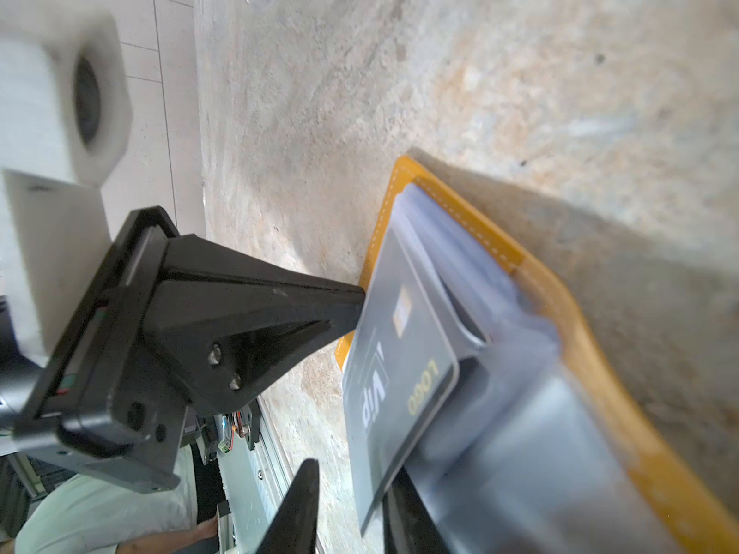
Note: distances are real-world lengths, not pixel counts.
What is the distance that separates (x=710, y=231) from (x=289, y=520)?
0.304 feet

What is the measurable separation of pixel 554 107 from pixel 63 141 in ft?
0.34

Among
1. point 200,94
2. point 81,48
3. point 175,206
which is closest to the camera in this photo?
point 81,48

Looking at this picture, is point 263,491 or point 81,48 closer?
point 81,48

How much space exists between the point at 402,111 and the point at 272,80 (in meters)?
0.14

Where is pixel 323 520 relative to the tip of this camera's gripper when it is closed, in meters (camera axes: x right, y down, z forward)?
(-0.025, 0.109, 0.124)

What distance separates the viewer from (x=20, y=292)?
0.241ft

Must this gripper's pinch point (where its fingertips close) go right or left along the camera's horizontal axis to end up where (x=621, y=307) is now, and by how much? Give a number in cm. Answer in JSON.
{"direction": "right", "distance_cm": 5.9}

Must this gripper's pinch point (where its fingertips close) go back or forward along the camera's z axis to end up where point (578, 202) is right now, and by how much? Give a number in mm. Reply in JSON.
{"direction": "back", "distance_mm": 18}

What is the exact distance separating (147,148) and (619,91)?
0.63 metres

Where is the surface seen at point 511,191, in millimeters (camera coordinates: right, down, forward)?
(36, -20, 85)

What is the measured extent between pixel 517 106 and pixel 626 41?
0.02 m

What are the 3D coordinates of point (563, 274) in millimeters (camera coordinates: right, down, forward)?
(44, 0, 76)

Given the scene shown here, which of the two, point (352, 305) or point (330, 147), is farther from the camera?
point (330, 147)

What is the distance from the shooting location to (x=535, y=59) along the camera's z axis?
0.08 m

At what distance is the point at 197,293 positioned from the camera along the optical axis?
0.10 metres

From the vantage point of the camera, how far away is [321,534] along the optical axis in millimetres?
219

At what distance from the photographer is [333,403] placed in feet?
0.60

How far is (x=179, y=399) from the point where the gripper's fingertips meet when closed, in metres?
0.07

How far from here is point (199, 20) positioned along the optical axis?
0.39 meters

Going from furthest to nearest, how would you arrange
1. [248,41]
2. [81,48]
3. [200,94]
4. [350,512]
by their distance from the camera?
[200,94], [248,41], [350,512], [81,48]

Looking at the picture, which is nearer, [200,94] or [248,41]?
[248,41]

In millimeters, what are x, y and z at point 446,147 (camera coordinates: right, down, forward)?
(23, -37, 101)

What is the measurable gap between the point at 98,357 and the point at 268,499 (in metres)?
0.32

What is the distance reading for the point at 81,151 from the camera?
6.5 cm

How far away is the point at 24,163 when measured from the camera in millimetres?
60

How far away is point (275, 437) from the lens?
293 millimetres
